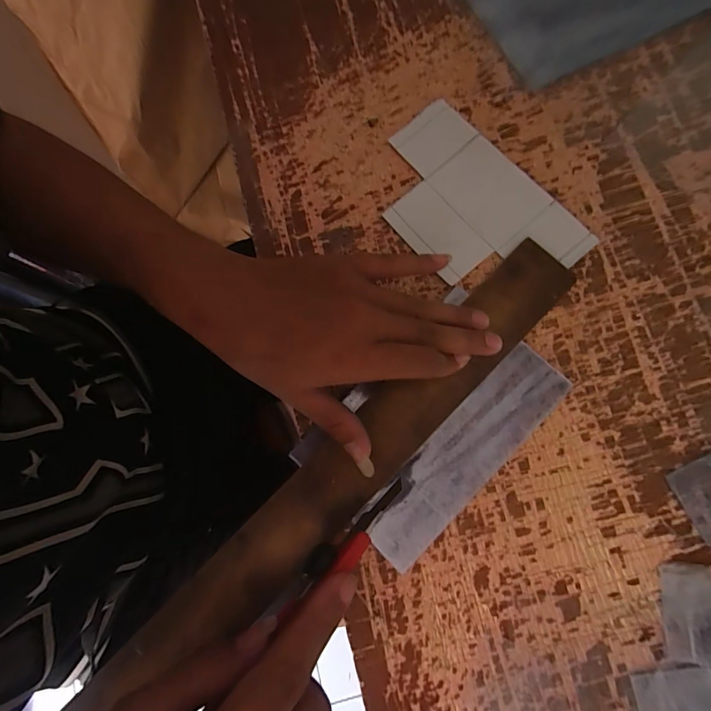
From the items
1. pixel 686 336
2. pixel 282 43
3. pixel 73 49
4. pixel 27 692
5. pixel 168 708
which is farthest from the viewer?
pixel 73 49

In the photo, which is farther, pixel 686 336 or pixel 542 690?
pixel 686 336

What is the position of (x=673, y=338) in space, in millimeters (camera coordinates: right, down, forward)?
(226, -12, 276)

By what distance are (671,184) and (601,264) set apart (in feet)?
0.297

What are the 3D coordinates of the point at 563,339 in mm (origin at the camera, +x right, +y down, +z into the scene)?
(149, -11, 277)

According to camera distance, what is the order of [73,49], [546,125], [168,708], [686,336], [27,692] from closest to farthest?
[168,708] → [27,692] → [686,336] → [546,125] → [73,49]

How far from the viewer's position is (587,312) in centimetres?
28.1

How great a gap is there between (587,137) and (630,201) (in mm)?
62

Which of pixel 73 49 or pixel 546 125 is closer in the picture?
pixel 546 125

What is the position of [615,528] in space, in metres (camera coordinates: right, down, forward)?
(0.169, 0.112, 0.251)

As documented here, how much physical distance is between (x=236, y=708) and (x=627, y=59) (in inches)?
19.76

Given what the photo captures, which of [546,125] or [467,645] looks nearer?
[467,645]

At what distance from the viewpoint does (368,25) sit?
0.335 metres

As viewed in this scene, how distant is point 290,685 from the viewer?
16.1cm

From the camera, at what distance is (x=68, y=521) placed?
246 millimetres

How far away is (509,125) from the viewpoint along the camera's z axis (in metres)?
0.312

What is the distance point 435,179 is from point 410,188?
2.1 centimetres

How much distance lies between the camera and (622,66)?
32.0 centimetres

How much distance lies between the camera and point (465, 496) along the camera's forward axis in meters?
0.253

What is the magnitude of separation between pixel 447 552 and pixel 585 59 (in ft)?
1.310

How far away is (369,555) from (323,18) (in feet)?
1.454

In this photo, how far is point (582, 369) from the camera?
273 mm

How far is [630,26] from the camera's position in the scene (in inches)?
12.58
